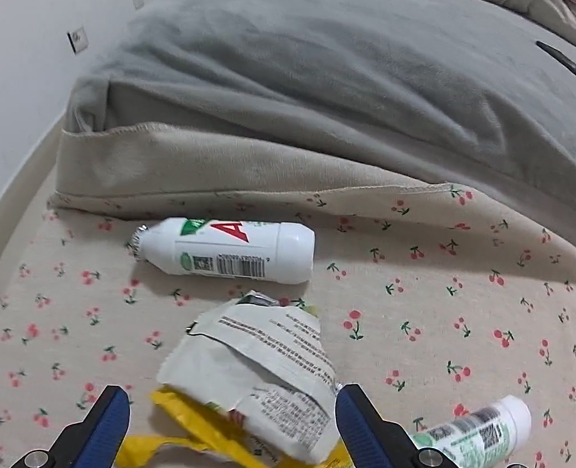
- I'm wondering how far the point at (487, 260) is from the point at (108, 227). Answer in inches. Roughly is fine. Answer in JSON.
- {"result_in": 11}
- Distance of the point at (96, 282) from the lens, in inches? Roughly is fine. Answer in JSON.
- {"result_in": 9}
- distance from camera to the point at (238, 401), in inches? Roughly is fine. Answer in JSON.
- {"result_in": 6}
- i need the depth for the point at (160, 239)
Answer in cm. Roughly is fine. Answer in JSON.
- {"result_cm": 20}
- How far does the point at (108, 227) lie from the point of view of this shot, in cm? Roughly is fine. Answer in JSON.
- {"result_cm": 24}
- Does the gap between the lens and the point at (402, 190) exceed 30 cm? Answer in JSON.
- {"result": false}
